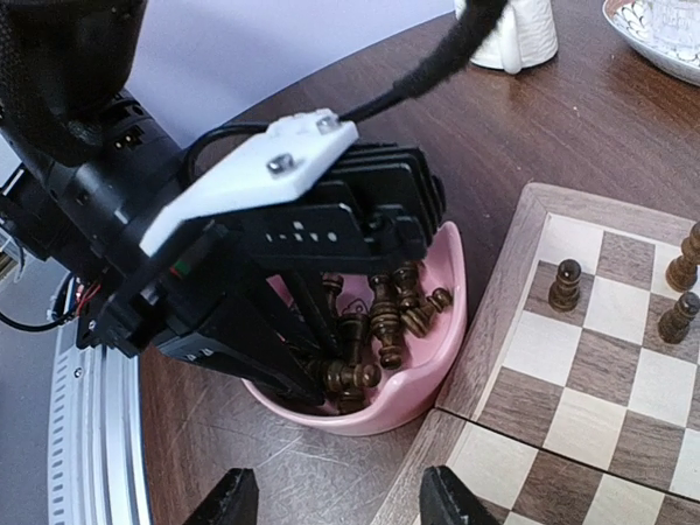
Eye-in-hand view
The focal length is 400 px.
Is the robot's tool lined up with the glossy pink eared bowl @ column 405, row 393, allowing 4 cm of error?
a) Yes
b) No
a) Yes
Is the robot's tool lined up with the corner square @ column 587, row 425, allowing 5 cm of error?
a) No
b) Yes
a) No
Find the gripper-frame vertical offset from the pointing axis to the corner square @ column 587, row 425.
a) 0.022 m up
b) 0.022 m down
b) 0.022 m down
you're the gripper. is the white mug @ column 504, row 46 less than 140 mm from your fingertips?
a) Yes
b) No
b) No
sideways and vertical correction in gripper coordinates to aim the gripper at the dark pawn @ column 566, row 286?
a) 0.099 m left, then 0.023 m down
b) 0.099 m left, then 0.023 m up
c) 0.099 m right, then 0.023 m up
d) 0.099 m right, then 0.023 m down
c) 0.099 m right, then 0.023 m up
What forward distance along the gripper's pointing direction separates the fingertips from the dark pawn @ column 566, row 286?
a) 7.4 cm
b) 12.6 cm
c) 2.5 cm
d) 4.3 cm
a) 7.4 cm
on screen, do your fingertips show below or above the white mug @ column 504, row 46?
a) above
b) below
b) below
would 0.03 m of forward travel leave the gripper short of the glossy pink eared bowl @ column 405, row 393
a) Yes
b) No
a) Yes
